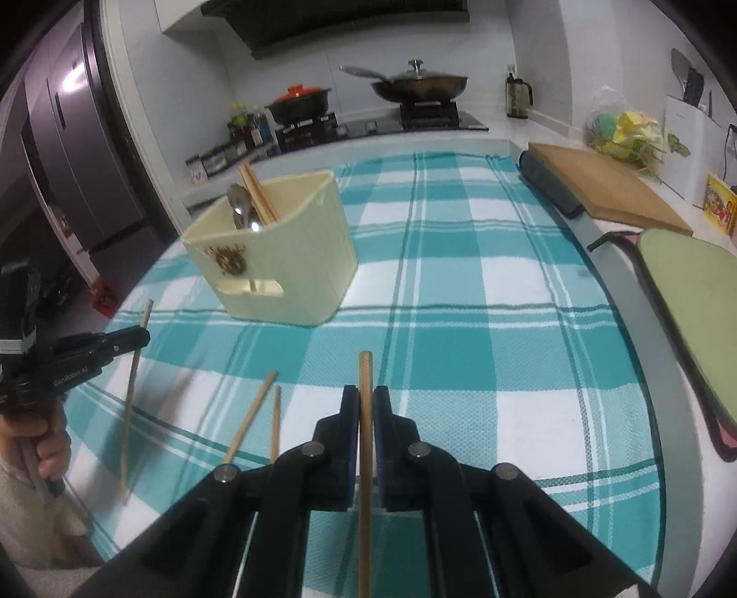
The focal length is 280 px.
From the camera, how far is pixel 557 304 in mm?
246

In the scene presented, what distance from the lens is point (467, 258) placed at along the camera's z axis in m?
0.320

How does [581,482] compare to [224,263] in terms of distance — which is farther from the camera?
[224,263]

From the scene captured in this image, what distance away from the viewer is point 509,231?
0.343 meters

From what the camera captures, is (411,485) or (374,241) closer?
(411,485)

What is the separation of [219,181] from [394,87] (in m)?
0.597

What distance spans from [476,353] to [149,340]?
0.971 ft

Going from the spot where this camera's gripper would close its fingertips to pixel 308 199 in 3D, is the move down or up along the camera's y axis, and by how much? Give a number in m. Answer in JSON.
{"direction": "up", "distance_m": 0.141}

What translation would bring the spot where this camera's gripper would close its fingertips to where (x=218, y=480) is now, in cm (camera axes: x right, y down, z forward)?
(-3.6, 0.2, -7.6)

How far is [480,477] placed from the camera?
0.060m

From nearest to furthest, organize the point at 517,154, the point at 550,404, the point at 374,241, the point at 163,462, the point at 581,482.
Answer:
the point at 581,482, the point at 550,404, the point at 163,462, the point at 374,241, the point at 517,154

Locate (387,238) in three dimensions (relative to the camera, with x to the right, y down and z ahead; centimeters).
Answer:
(3.3, -11.0, 38.0)

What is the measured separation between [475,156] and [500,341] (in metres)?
0.546

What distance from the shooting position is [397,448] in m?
0.073

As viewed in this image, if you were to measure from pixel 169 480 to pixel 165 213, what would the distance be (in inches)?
35.44

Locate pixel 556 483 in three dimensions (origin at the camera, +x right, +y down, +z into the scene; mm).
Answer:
(138, 118, 141)

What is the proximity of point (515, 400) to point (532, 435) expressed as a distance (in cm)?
3.3

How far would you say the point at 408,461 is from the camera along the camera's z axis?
66mm

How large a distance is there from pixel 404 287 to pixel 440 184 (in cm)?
29.7

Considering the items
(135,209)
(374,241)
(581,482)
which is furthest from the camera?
(135,209)

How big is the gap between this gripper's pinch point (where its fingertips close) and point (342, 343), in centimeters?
14.6

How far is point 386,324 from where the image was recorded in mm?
280

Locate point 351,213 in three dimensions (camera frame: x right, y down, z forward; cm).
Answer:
(-2.1, -17.8, 45.7)

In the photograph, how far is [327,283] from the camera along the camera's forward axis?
0.920 ft

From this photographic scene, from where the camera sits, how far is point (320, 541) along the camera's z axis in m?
0.153

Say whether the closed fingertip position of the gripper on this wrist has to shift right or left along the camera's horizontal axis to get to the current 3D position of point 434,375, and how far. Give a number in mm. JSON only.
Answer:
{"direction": "right", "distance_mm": 58}

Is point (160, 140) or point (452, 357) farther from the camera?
point (160, 140)
